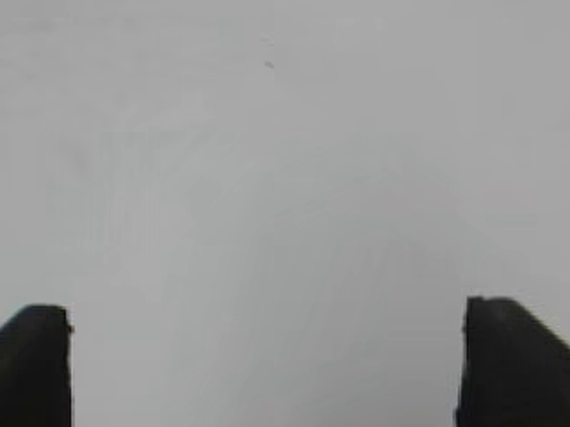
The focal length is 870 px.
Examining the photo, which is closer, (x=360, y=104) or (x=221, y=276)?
(x=221, y=276)

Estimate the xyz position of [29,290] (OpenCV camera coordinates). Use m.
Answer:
(-0.107, 0.032, 0.366)

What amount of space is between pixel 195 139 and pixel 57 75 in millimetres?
83

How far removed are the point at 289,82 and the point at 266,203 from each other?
0.248ft

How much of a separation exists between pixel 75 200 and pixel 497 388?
0.314 m

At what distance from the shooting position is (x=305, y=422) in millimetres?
336

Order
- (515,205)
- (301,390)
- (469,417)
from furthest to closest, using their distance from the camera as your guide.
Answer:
(515,205), (301,390), (469,417)

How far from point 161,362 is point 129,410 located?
0.074 ft

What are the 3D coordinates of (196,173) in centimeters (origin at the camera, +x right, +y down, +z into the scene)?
(-4.1, -1.9, 40.5)

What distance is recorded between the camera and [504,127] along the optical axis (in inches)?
16.69

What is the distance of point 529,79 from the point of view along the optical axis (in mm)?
441

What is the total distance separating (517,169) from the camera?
40.9 cm

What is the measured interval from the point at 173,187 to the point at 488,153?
149 mm

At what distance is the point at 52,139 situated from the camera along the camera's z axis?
1.364 feet

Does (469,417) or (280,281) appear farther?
(280,281)

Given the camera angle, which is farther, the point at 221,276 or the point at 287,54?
the point at 287,54

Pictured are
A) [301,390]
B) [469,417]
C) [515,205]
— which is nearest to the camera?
[469,417]

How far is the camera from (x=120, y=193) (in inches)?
15.64

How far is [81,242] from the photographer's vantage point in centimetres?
38.2

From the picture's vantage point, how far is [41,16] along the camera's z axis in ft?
1.516

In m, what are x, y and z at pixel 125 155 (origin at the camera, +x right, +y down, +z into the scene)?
(-0.075, -0.027, 0.410)

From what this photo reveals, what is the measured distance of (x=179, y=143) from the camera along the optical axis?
415 mm

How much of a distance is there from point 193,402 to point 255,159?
0.404 feet
